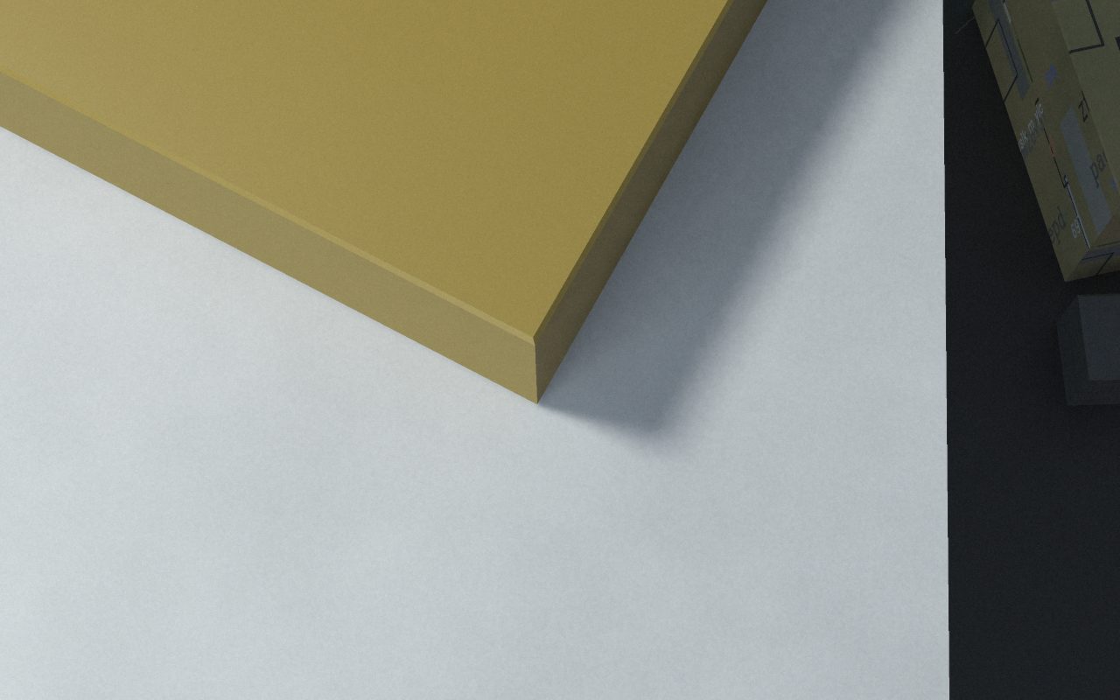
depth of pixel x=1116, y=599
Approx. 27.7 in
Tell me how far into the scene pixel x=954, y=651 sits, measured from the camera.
Approx. 27.5 in
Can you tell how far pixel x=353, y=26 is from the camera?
Approx. 12.0 in
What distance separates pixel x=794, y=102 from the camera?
Approx. 13.2 in
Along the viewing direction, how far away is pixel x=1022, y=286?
Approx. 29.4 in
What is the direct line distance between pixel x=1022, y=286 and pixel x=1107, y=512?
Approx. 3.8 in
